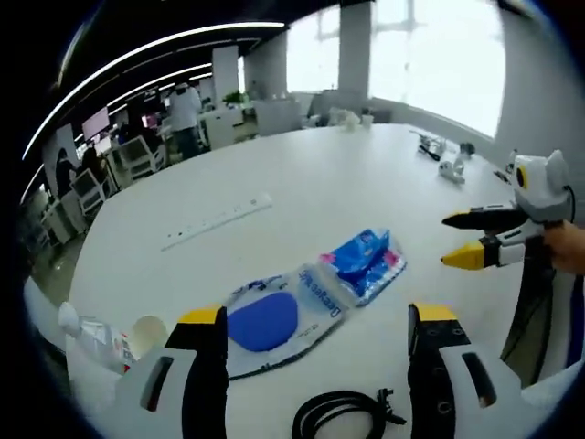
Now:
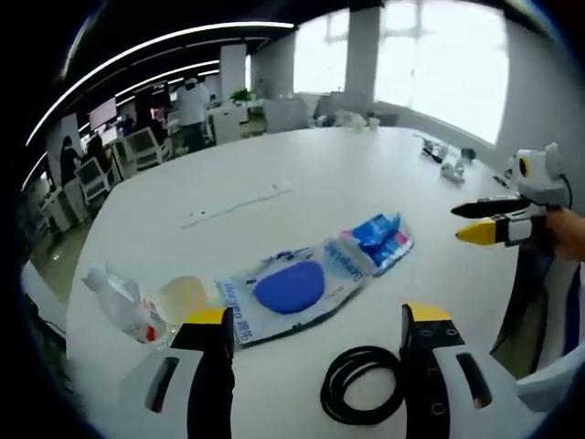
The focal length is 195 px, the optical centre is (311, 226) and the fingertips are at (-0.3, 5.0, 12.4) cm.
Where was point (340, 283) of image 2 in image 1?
[315, 320]
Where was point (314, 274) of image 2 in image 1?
[287, 308]
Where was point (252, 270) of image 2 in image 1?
[222, 302]
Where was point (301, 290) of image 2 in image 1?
[272, 325]
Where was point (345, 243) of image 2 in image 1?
[322, 271]
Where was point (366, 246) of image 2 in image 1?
[346, 274]
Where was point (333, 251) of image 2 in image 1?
[308, 280]
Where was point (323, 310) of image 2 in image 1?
[293, 350]
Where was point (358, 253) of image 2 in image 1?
[336, 284]
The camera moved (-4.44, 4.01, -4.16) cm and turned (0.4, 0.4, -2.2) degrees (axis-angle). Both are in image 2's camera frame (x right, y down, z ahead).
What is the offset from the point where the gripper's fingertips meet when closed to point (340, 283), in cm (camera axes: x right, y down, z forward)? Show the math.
In image 1: (315, 320)
Lens distortion: too large to triangulate
Depth by eye: about 28.0 cm
Right of the camera: about 4.4 cm
Down from the camera: about 8.6 cm
Offset = (right, down, depth) - fingertips = (4.4, 8.6, 28.0) - (-0.3, 5.0, 12.4) = (4.7, 3.6, 15.6) cm
If I closed now, would that point be between the fingertips? no
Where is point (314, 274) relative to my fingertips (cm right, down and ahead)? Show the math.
In image 1: (287, 308)
Lens distortion: too large to triangulate
Depth by eye: about 29.2 cm
Right of the camera: about 0.5 cm
Down from the camera: about 7.5 cm
Offset = (right, down, depth) - fingertips = (0.5, 7.5, 29.2) - (-0.3, 5.0, 12.4) = (0.8, 2.5, 16.8) cm
If I closed now, would that point be between the fingertips? no
